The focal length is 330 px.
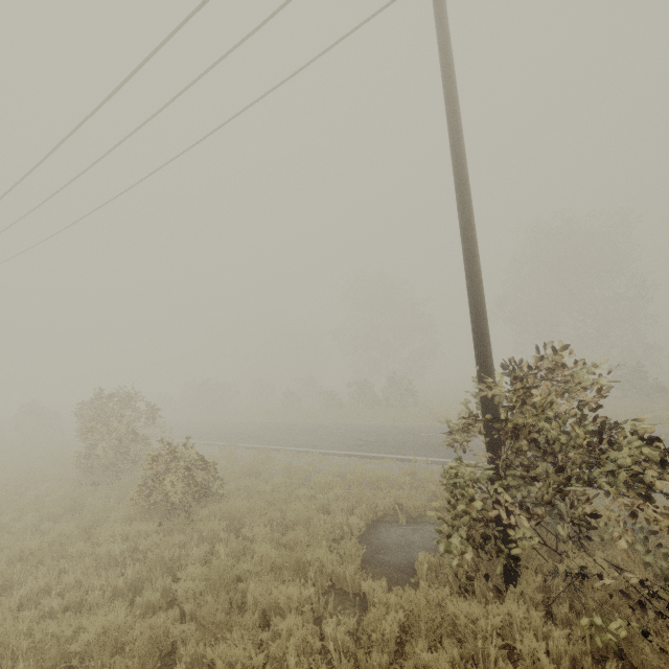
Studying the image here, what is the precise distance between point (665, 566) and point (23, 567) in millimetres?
10952

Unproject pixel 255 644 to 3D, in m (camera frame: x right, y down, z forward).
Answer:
(-0.99, 3.88, 4.18)

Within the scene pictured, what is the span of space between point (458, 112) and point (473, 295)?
3154 mm

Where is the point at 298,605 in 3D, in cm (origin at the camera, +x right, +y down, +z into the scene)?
(-53, 400, 493)

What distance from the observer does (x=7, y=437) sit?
82.4ft

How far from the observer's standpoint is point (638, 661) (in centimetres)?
378

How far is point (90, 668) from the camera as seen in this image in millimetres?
4105

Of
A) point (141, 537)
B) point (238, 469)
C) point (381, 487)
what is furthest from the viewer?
point (238, 469)

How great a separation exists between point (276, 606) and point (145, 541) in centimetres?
344

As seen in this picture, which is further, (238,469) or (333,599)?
(238,469)

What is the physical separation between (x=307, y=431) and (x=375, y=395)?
10360 millimetres

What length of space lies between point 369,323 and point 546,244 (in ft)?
77.7

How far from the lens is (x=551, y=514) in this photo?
6.27 meters

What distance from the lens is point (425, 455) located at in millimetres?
12328

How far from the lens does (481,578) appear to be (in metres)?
4.99

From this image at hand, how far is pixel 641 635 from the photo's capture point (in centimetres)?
374

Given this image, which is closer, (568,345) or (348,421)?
(568,345)

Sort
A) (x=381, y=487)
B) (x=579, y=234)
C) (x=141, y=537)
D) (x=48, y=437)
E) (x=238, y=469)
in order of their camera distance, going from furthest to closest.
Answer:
(x=579, y=234)
(x=48, y=437)
(x=238, y=469)
(x=381, y=487)
(x=141, y=537)

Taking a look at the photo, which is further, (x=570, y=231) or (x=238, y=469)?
(x=570, y=231)

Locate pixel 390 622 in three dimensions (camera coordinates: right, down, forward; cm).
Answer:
(69, 355, 412)

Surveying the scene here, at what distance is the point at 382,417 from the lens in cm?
2338

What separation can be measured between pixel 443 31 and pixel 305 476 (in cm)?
1188

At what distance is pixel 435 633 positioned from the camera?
13.9 ft
